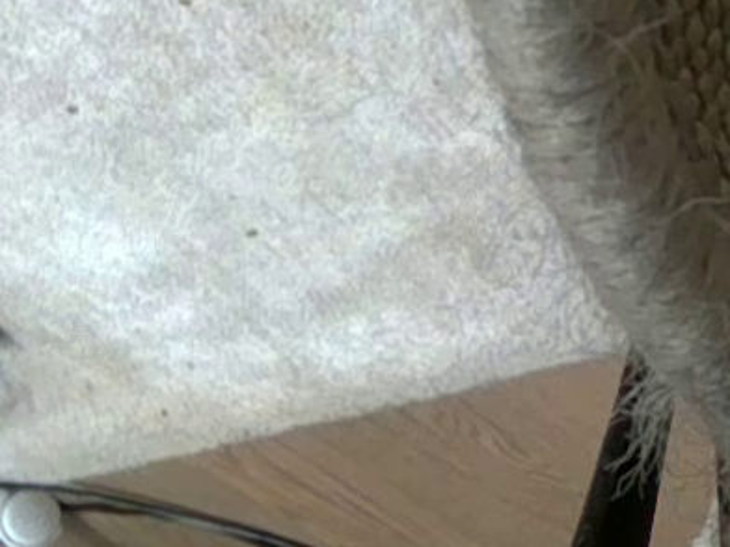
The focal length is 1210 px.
If I'm looking through this camera, how far away is pixel (118, 177)? A rough figure will do. Tell me briefly.
Answer:
The camera sees pixel (118, 177) at a depth of 56 cm.
Say the depth of pixel (542, 534). A rough figure will do. Tell me briefly.
Answer:
The distance from the camera to pixel (542, 534) is 74 cm.
does pixel (153, 391) sit closer to the lens than pixel (144, 216) does
Answer:
no
Need depth of pixel (453, 166) from the camera. A rough figure will do. Answer in a sentence.
Answer:
From where the picture was taken, pixel (453, 166) is about 46 cm away.
Which lies at a shorter distance from the camera: pixel (283, 471) or pixel (175, 88)? Answer in a sentence.
Answer:
In this photo, of pixel (283, 471) and pixel (175, 88), the one closer to the camera is pixel (175, 88).
How distant is pixel (283, 471) from pixel (153, 391)? A rough figure will do. Tell me briefly.
Answer:
The straight-line distance between pixel (153, 391) and pixel (283, 471) is 11 cm.
